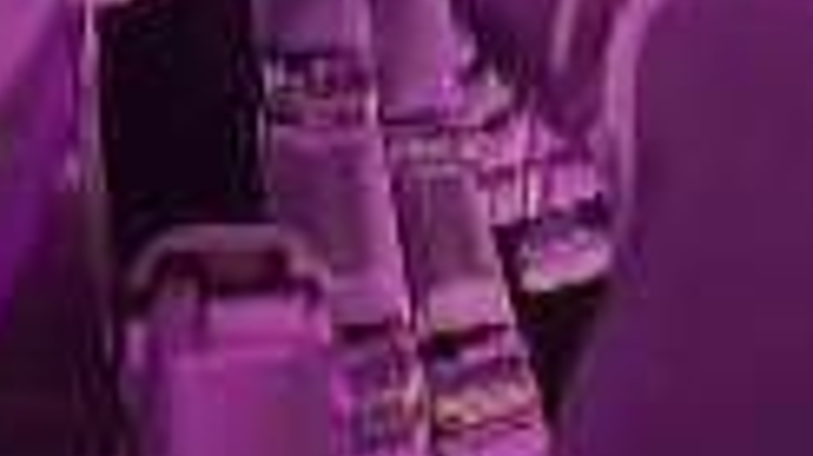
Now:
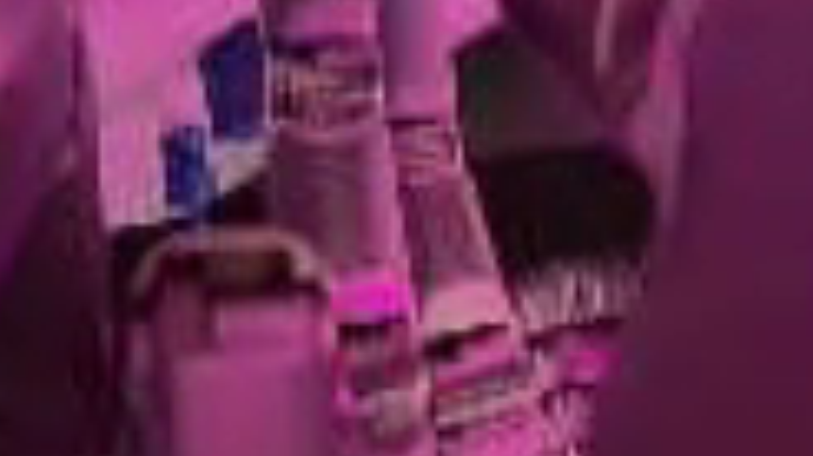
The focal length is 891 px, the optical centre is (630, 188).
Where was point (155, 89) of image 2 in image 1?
out of view
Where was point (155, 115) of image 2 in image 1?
out of view
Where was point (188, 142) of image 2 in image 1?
out of view
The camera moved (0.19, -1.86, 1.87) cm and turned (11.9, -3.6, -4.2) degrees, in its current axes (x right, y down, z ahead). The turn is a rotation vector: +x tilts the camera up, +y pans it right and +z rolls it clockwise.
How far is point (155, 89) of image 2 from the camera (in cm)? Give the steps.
In image 1: out of view, so can't triangulate
Depth ~ 19.2 cm
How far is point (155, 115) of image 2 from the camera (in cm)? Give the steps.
In image 1: out of view, so can't triangulate
Depth ~ 20.7 cm
